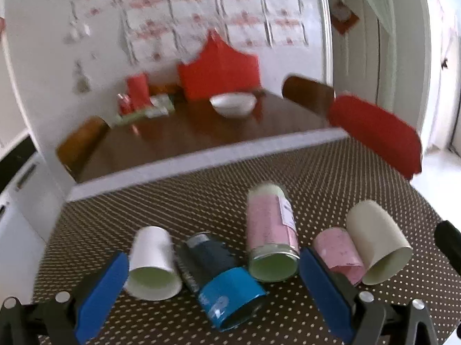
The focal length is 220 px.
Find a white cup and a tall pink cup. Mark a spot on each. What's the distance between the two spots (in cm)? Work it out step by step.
White cup: pixel (152, 265), depth: about 21.2 cm
Tall pink cup: pixel (271, 233), depth: about 22.7 cm
Difference in the image plane: about 13.2 cm
Depth difference = 22.7 - 21.2 = 1.5 cm
Total distance = sqrt(difference in the image plane^2 + depth difference^2) = sqrt(13.2^2 + 1.5^2) = 13.3 cm
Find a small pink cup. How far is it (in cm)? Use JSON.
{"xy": [337, 258], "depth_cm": 19.1}
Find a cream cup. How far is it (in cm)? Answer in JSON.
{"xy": [376, 241], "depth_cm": 18.5}
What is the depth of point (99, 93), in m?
0.96
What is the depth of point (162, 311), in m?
0.23
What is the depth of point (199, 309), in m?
0.23
